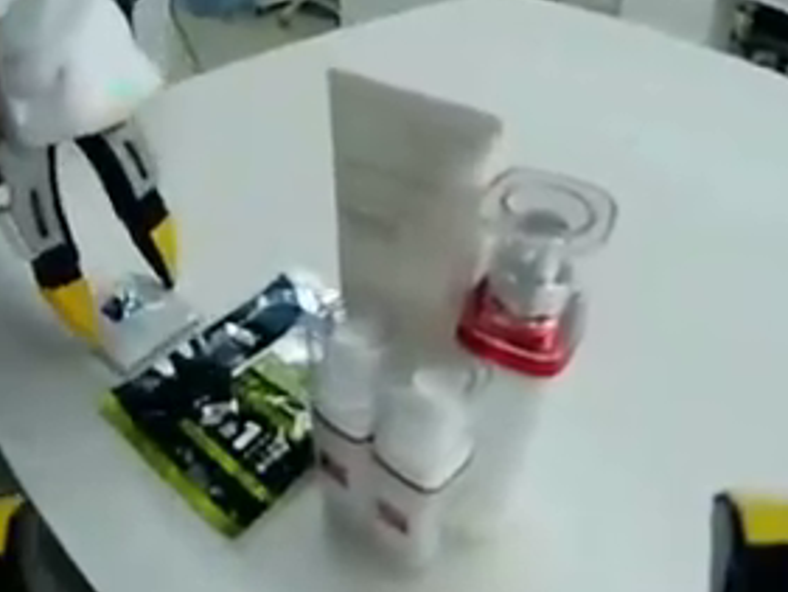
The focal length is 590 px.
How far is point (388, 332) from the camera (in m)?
0.19
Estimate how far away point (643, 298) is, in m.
0.38
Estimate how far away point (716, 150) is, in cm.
58.1
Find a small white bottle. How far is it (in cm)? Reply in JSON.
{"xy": [424, 413], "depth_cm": 17.1}
